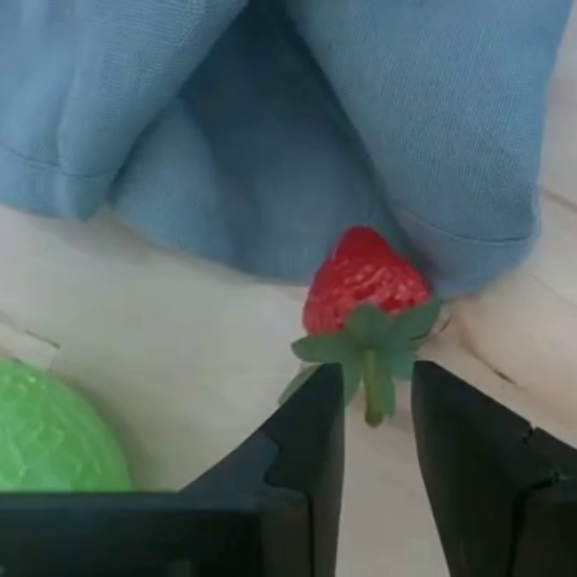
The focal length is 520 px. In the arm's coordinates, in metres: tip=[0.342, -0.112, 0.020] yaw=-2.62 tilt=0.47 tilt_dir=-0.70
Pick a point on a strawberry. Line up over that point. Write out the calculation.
Strawberry: pixel (371, 310)
Going straight down, the gripper lands at: (383, 375)
Offset right in the image ≈ -0.003 m
Offset up in the image ≈ 0.015 m
Image right, in the arm's axes = (cos(yaw), sin(yaw)) = (cos(-2.62), sin(-2.62)) = (-0.867, -0.498)
Image up, in the arm's axes = (-sin(yaw), cos(yaw)) = (0.498, -0.867)
Move = offset right × image right + offset up × image up = -0.003 × (-0.867, -0.498) + 0.015 × (0.498, -0.867) = (0.010, -0.012) m
Goal = tip + move = (0.342, -0.112) + (0.010, -0.012) = (0.352, -0.124) m
Distance to move = √(0.010² + (-0.012)²) = 0.016 m
Already lined up (within 0.02 m)? 0.016 < 0.02, so yes
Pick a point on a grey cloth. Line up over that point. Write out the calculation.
Grey cloth: pixel (268, 122)
Going straight down, the gripper lands at: (383, 375)
Offset right in the image ≈ -0.034 m
Offset up in the image ≈ 0.070 m
Image right, in the arm's axes = (cos(yaw), sin(yaw)) = (cos(-2.62), sin(-2.62)) = (-0.867, -0.498)
Image up, in the arm's axes = (-sin(yaw), cos(yaw)) = (0.498, -0.867)
Move = offset right × image right + offset up × image up = -0.034 × (-0.867, -0.498) + 0.070 × (0.498, -0.867) = (0.064, -0.044) m
Goal = tip + move = (0.342, -0.112) + (0.064, -0.044) = (0.406, -0.156) m
Distance to move = √(0.064² + (-0.044)²) = 0.078 m
Already lined up (within 0.02 m)? 0.078 ≥ 0.02, so no
